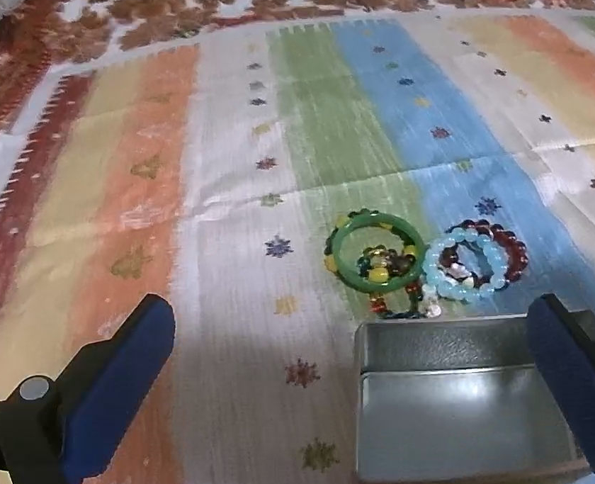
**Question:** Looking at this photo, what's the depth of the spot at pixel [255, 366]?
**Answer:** About 292 mm.

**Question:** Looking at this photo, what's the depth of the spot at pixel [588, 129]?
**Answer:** About 426 mm.

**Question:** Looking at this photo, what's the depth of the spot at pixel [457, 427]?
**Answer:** About 245 mm.

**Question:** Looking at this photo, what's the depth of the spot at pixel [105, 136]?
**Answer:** About 511 mm.

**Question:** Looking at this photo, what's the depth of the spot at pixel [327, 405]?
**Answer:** About 270 mm.

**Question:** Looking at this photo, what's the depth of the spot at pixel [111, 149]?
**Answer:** About 490 mm.

